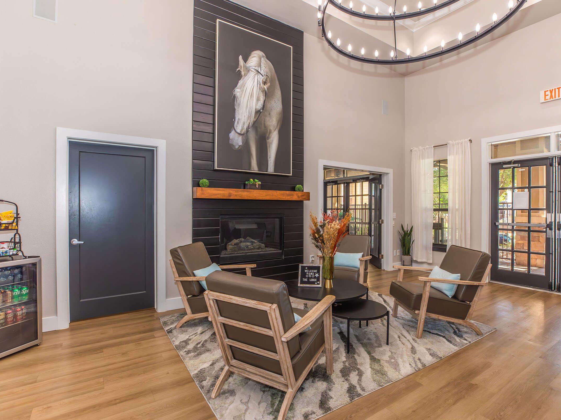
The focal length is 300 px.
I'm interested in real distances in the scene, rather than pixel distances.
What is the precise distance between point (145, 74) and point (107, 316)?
3020 mm

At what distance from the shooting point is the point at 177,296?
3978mm

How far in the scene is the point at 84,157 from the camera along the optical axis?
11.2ft

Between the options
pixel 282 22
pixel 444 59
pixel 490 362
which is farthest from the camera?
pixel 444 59

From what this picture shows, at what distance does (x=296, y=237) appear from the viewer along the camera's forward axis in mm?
5004

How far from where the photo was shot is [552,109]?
4752mm

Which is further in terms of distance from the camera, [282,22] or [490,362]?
[282,22]

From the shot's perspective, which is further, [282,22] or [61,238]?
[282,22]

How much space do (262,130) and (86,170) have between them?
7.86 ft

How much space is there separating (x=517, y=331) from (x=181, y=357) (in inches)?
137

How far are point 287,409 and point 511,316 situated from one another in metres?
3.37

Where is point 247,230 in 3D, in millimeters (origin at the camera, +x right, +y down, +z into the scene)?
(-507, 304, 4498)

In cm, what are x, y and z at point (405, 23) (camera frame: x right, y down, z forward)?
(245, -365, 585)

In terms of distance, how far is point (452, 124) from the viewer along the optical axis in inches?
237

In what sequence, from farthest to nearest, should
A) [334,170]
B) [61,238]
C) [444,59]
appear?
1. [334,170]
2. [444,59]
3. [61,238]

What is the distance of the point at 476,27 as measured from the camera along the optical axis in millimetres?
3312

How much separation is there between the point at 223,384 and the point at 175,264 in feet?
4.89

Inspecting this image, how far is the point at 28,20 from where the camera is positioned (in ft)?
10.1

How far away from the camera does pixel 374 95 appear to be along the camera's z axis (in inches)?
246

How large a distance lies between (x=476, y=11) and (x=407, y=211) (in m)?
3.81

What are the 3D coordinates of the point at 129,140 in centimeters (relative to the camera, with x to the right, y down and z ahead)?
(-184, -85, 360)

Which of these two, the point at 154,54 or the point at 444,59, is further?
the point at 444,59

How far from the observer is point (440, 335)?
3.15 meters
